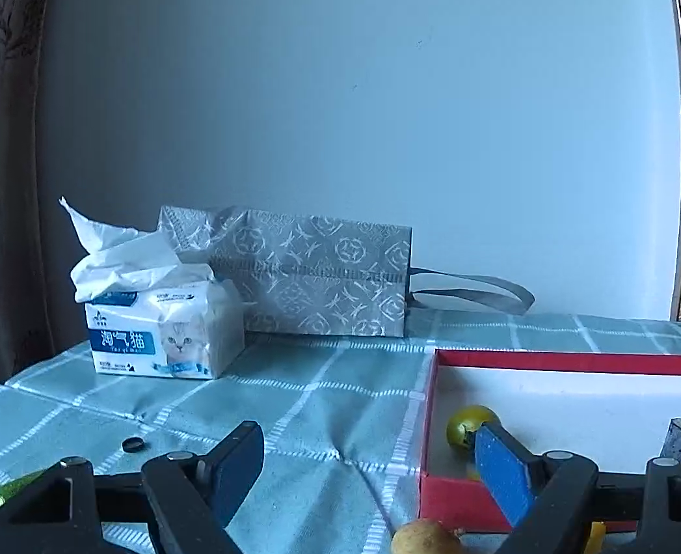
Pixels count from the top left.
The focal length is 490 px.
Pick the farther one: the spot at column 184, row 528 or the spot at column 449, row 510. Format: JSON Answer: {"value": "spot at column 449, row 510"}
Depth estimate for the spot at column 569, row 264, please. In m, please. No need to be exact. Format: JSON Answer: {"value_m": 0.73}
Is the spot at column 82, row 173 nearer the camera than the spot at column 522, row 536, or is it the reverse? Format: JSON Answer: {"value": "spot at column 522, row 536"}
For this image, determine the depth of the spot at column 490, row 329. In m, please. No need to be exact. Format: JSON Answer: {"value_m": 0.54}
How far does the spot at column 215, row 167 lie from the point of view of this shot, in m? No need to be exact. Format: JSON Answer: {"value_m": 0.85}
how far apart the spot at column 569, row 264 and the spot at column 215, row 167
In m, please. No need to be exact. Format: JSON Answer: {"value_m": 0.64}
